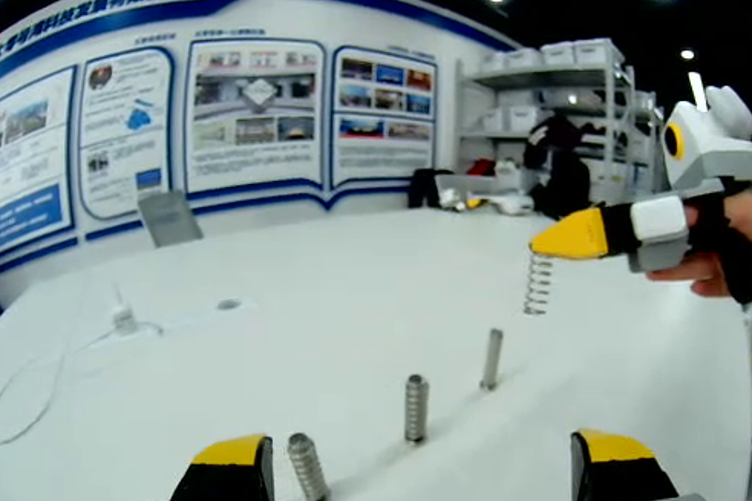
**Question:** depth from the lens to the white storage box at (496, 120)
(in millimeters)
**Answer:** approx. 2580 mm

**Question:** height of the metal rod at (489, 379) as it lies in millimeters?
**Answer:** approx. 55 mm

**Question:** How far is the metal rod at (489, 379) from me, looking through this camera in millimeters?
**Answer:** approx. 275 mm

